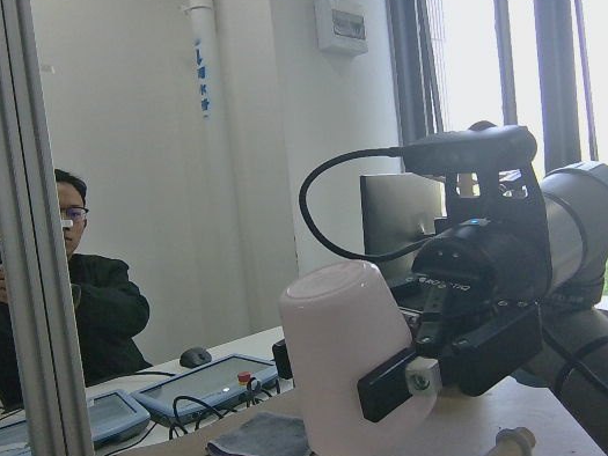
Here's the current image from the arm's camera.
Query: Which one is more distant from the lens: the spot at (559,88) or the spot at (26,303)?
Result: the spot at (559,88)
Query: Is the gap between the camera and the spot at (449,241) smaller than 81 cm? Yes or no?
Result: yes
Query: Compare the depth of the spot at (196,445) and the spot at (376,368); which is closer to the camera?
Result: the spot at (376,368)
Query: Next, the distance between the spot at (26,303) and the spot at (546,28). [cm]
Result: 278.0 cm
